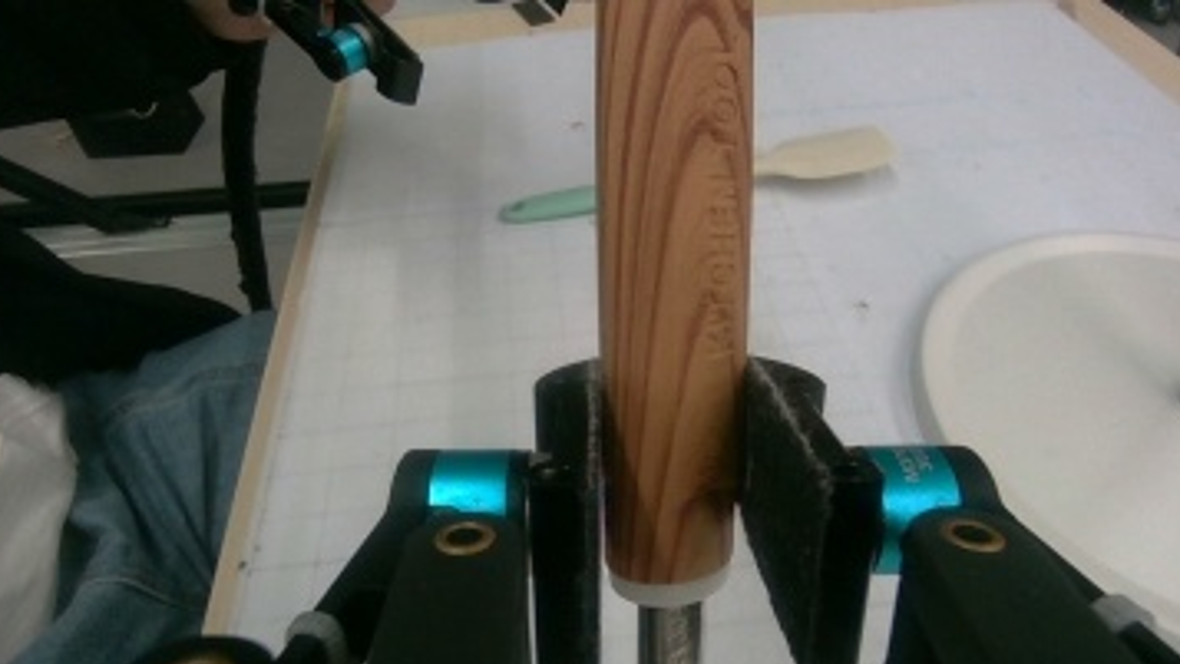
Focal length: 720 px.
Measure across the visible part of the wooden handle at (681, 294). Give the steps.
True size ≈ 1.9 cm
Edge pixels: (603, 294), (745, 294)
Size in the image = 745 − 603 = 142 px
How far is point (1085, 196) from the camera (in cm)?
36.8
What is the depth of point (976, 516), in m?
0.072
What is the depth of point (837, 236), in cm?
35.5
